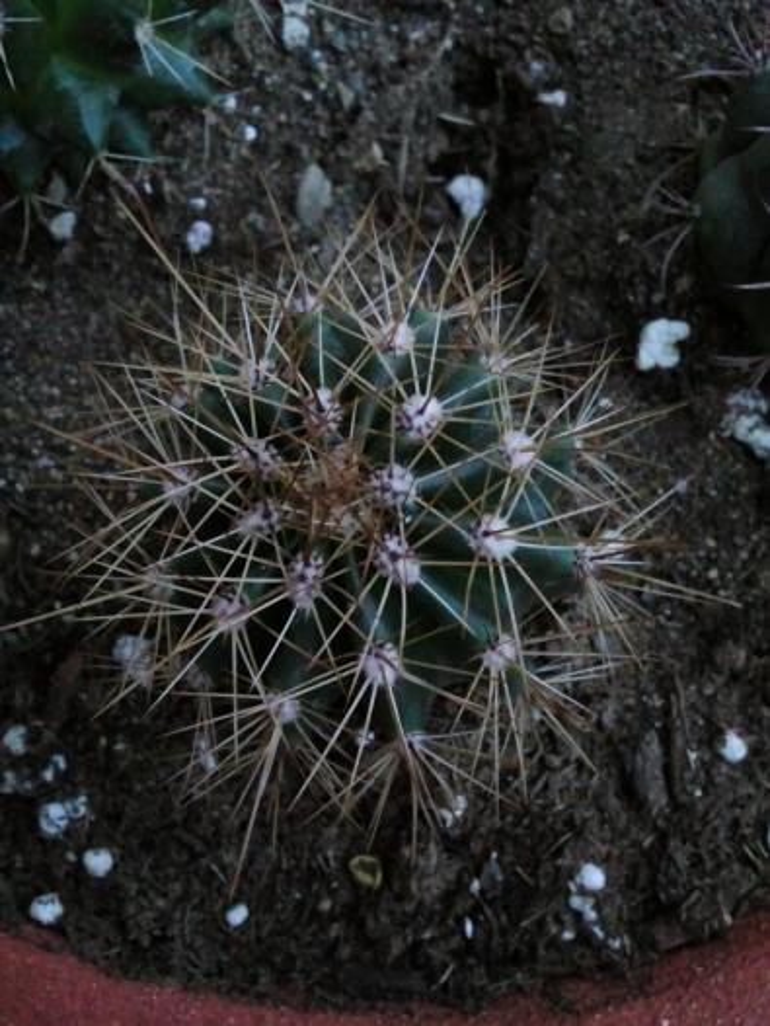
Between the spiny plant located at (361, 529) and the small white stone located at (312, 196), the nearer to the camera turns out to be the spiny plant.
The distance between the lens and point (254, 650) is 0.264m.
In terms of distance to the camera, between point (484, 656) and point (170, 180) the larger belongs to point (170, 180).
